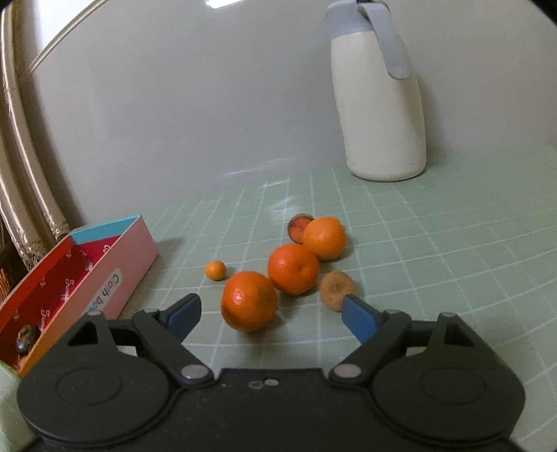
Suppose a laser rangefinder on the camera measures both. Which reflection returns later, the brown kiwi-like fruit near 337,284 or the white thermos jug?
the white thermos jug

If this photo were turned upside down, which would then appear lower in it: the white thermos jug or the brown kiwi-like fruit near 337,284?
the white thermos jug

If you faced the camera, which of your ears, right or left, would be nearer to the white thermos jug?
left

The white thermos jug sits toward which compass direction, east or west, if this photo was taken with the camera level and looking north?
east

